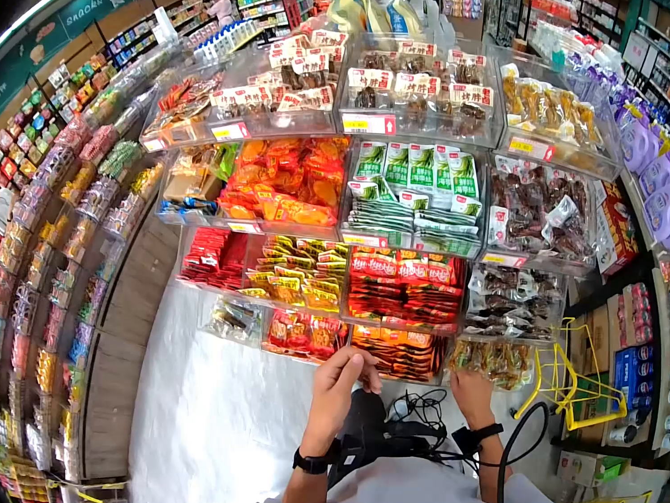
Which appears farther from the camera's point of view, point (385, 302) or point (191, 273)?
point (191, 273)

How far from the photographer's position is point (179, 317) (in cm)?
183.4

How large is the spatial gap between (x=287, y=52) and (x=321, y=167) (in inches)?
11.55

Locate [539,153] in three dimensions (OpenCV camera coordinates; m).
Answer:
(0.375, -0.190, 0.385)

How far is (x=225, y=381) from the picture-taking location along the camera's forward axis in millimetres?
1545

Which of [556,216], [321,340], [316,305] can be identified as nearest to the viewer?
[556,216]

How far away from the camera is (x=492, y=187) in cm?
53.8

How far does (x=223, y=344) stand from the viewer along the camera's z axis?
5.411ft

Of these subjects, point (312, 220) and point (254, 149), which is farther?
point (254, 149)

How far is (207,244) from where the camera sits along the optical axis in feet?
2.950

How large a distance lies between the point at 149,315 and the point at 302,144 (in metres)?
2.025

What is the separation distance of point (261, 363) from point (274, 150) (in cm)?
132.1

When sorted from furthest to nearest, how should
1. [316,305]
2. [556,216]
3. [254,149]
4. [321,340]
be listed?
[321,340], [316,305], [254,149], [556,216]

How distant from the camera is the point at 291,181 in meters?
0.596

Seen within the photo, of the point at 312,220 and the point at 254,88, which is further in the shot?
the point at 312,220

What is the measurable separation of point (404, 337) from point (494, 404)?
1.011 metres

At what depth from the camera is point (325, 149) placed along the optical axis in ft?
1.960

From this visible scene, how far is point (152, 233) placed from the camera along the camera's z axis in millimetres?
1777

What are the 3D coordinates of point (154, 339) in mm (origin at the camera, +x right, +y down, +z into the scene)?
(-1477, 684, 1796)

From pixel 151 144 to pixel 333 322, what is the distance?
0.789 meters

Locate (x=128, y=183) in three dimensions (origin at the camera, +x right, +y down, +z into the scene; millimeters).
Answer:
(-1550, -526, 1592)

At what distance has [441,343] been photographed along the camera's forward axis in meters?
0.751

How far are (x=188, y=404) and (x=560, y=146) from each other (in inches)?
88.43
